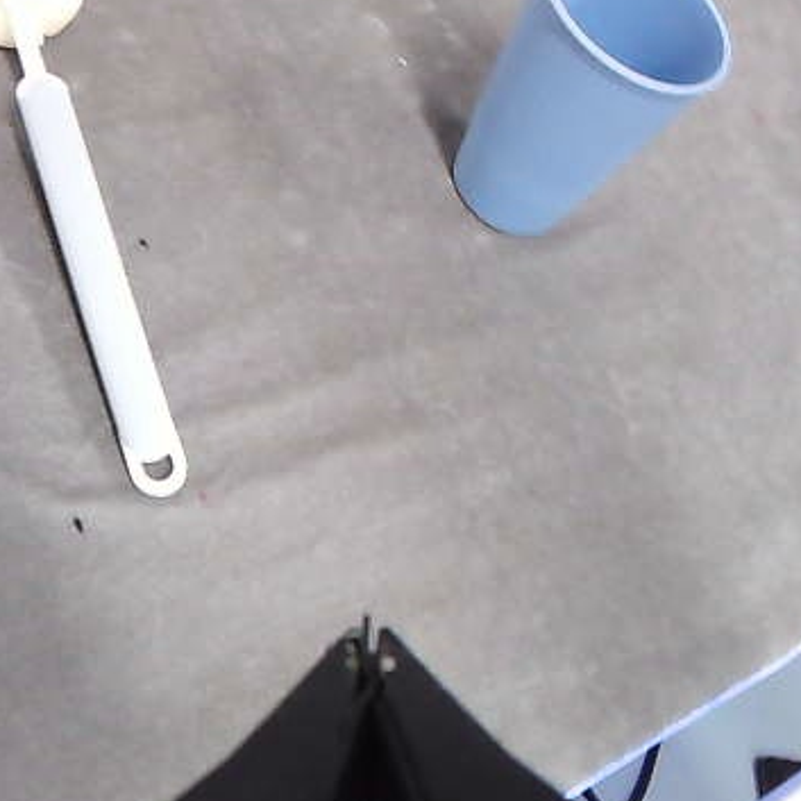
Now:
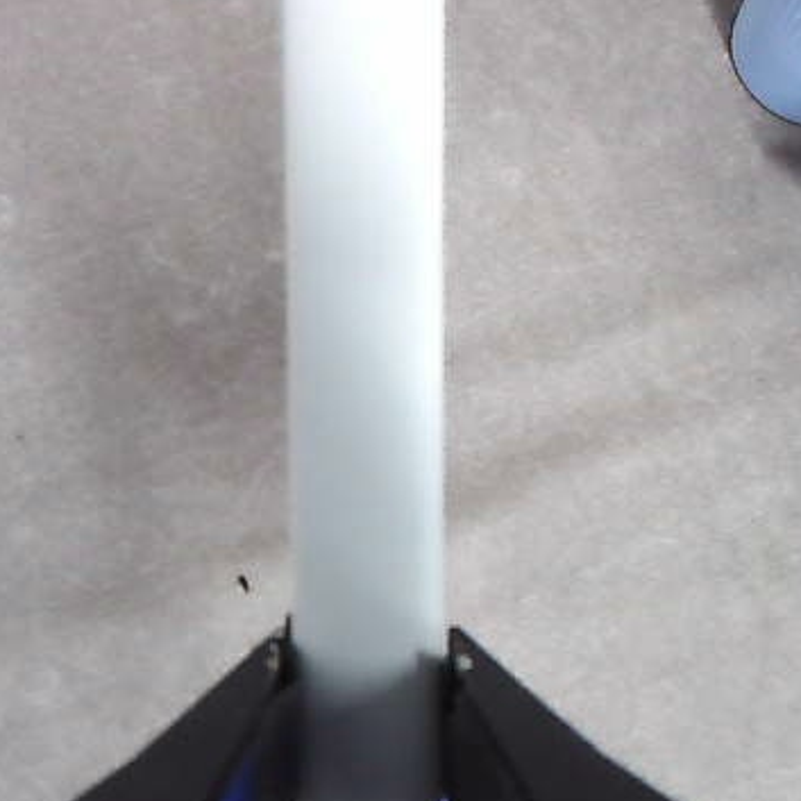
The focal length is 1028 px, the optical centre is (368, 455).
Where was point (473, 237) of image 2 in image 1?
[269, 277]
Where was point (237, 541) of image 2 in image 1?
[72, 490]
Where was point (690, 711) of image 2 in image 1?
[446, 637]
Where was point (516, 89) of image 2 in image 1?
[300, 179]
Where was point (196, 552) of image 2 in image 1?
[35, 496]
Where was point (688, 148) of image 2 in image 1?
[427, 237]
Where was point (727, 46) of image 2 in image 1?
[450, 174]
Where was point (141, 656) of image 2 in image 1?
out of view
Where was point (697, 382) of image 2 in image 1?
[441, 397]
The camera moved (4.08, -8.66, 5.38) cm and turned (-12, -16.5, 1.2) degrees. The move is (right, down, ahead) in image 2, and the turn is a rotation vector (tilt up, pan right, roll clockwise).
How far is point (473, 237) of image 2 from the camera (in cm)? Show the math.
In image 1: (269, 277)
Lens distortion: small
Corrected for the turn = (269, 277) rotated by (12, 16.5, -1.2) degrees = (566, 37)
Disparity in y = 37 - 237 = -200 px
Pixels from centre = 37 - 455 = -418 px
Depth = (focal length · move down - pixels from centre · move ahead) / disparity = (1028 · (-8.66) - (-418) · 5.38) / (-200) = (-8902.48 - (-2248.84)) / (-200) = -6653.64 / (-200) = 33.3 cm
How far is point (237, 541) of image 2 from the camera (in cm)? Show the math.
In image 1: (72, 490)
Lens distortion: small
Corrected for the turn = (72, 490) rotated by (12, 16.5, -1.2) degrees = (373, 277)
Disparity in y = 277 - 541 = -264 px
Pixels from centre = 277 - 455 = -178 px
Depth = (focal length · move down - pixels from centre · move ahead) / disparity = (1028 · (-8.66) - (-178) · 5.38) / (-264) = (-8902.48 - (-957.64)) / (-264) = -7944.84 / (-264) = 30.1 cm
